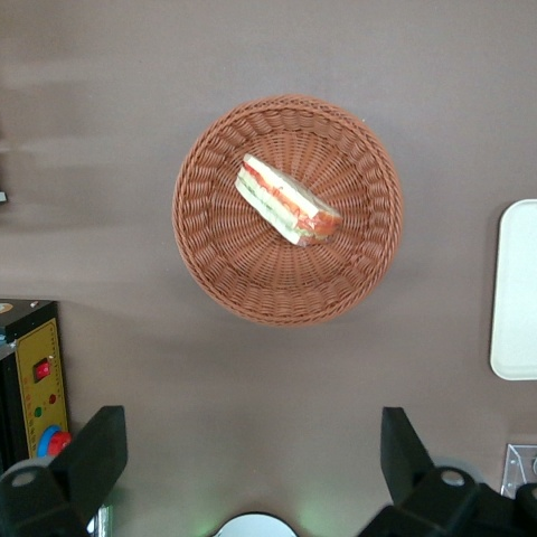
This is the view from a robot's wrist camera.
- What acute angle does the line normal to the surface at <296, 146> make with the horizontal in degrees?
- about 88 deg
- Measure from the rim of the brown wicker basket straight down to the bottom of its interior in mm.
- about 47 mm
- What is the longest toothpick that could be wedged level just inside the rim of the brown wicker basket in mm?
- about 275 mm
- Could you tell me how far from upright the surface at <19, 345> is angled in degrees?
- about 0 deg
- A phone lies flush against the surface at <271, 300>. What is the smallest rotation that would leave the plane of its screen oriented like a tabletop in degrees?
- about 50 deg
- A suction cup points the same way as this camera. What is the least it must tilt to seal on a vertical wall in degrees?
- about 77 deg
